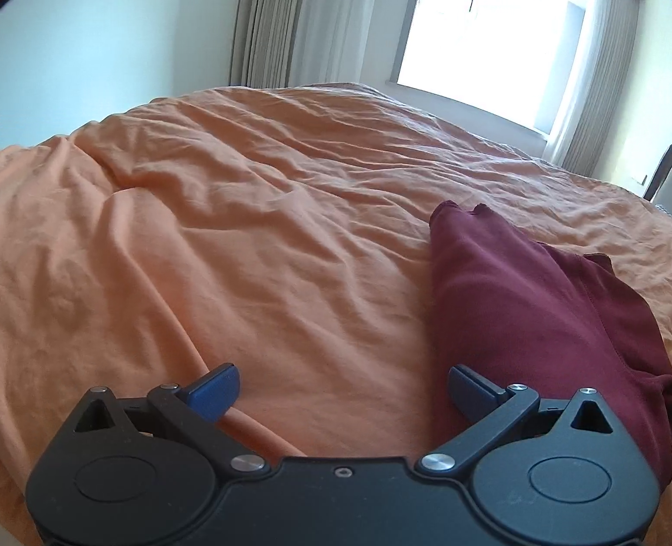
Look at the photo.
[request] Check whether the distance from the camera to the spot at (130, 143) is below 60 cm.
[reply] Yes.
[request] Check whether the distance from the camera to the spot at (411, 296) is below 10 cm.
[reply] No.
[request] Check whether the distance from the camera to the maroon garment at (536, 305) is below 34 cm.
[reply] Yes.
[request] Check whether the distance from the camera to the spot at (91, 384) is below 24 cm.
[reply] Yes.
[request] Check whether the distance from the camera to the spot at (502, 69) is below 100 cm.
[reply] No.
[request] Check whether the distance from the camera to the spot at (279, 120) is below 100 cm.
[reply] Yes.
